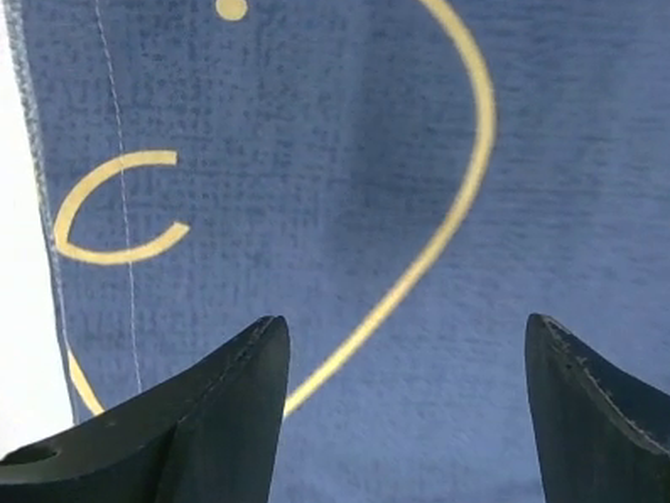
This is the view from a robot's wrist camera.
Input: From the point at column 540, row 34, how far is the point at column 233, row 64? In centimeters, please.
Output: roughly 7.1 cm
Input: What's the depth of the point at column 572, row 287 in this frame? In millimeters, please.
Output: The point at column 572, row 287 sits about 180 mm away.
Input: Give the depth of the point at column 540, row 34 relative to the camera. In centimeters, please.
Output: The camera is 14.9 cm from the point at column 540, row 34.
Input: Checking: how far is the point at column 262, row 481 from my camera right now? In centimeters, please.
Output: I'd estimate 12.7 cm.
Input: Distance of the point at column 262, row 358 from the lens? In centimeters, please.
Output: Roughly 12.6 cm.
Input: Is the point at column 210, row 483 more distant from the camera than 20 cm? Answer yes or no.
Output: No
